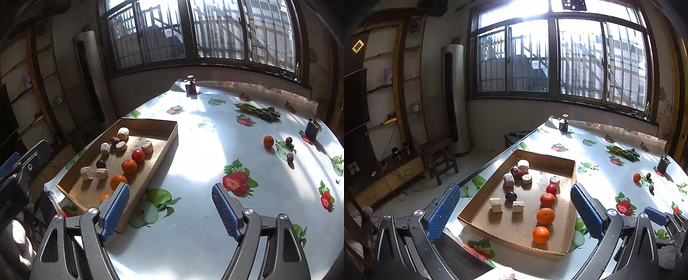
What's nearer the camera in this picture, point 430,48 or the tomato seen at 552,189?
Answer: Pretty sure it's the tomato seen at 552,189.
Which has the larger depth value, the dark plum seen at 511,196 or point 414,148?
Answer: I'd go with point 414,148.
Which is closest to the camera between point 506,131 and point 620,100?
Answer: Point 620,100 is in front.
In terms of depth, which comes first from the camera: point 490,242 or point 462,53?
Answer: Point 490,242 is nearer the lens.
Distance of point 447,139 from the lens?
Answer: Roughly 56.8 inches from the viewpoint.
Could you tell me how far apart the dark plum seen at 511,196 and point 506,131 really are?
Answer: I'd say 62.4 inches.
